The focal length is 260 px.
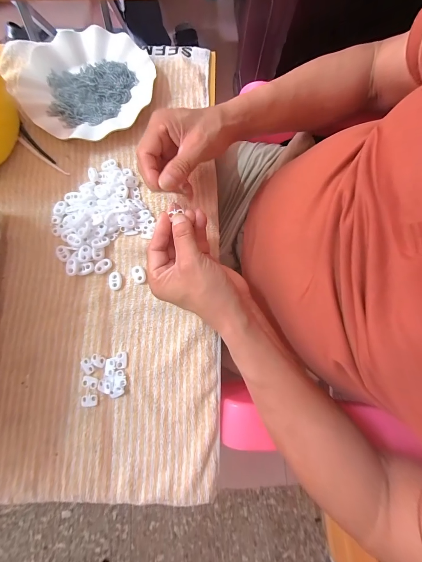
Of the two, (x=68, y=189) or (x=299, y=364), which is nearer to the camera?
(x=299, y=364)

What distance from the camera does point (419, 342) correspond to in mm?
198

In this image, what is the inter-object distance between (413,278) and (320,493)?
0.206m

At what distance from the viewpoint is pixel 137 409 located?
319mm

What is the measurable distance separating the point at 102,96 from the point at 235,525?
41.60 inches

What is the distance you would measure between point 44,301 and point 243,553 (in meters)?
0.872

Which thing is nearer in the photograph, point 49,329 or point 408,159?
point 408,159

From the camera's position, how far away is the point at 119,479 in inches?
12.42

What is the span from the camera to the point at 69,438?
12.45 inches

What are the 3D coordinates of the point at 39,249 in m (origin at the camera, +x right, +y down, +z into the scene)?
(-0.224, -0.046, 0.320)

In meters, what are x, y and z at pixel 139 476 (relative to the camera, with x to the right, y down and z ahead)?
(-0.080, 0.206, 0.316)

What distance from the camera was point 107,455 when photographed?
1.039ft

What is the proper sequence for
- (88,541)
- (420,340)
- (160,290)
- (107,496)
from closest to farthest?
(420,340)
(160,290)
(107,496)
(88,541)

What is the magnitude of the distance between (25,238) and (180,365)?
25.7cm

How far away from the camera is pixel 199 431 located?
0.320m

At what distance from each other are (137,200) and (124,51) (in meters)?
0.232

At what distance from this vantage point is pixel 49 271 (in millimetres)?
320

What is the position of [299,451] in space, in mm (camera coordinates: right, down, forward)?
(78, 147, 264)

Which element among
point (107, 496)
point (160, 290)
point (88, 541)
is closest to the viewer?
point (160, 290)

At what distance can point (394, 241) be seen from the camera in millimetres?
211

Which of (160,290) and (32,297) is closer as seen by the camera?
(160,290)

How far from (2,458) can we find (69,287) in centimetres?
19.5

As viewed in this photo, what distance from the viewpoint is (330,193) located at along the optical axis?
247 mm
